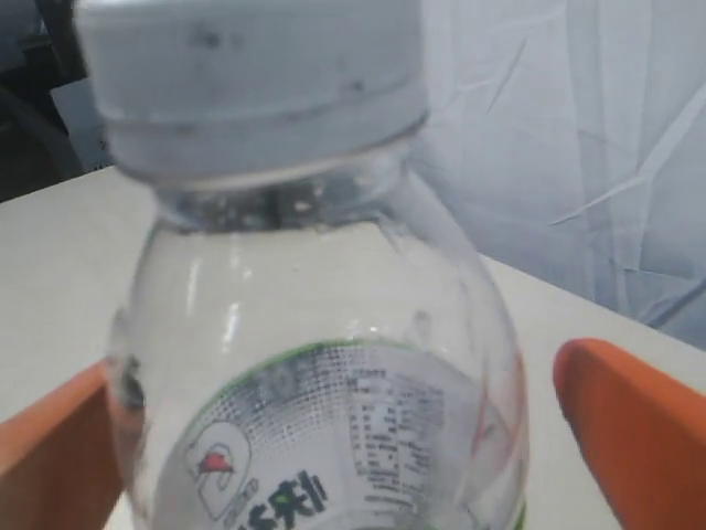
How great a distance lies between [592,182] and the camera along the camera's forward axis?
40.4 centimetres

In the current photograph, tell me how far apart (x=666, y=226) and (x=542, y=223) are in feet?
0.335

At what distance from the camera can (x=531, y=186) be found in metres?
0.452

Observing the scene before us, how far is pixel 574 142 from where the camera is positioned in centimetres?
40.3

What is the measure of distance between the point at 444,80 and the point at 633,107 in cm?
17.4

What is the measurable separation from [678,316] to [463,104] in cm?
23.6

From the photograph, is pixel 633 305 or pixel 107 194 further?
pixel 107 194

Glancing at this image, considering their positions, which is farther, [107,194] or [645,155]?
[107,194]

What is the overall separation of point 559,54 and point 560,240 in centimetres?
14.7

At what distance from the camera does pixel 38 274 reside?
19.73 inches

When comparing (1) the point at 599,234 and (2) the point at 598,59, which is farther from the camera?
(1) the point at 599,234

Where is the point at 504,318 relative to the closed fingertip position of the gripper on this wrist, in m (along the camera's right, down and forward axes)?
(0.100, 0.016, 0.243)

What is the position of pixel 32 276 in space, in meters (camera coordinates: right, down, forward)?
(-0.290, 0.030, 0.498)

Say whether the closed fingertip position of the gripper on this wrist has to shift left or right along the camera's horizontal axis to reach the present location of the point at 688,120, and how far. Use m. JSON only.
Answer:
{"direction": "right", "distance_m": 0.203}

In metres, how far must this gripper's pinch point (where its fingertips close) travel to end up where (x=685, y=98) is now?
0.313

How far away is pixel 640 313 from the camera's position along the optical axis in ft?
1.360

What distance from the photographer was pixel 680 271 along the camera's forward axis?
37.7cm

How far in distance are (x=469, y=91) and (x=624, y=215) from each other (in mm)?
163

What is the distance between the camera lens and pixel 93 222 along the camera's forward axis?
0.591m

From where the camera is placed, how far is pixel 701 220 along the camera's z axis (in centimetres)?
35.1

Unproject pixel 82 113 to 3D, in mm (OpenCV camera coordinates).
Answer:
(-721, -348, 1468)

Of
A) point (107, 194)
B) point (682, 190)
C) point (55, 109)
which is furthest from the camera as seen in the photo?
point (55, 109)

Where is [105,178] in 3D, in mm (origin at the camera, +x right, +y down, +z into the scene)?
(-324, -85, 720)

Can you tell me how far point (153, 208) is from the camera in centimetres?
60.1

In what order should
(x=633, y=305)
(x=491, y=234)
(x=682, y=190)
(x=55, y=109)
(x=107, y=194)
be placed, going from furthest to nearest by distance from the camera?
(x=55, y=109), (x=107, y=194), (x=491, y=234), (x=633, y=305), (x=682, y=190)

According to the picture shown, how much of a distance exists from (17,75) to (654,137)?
2007 mm

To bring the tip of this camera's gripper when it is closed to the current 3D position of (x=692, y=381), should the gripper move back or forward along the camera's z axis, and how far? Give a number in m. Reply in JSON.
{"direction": "forward", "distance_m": 0.173}
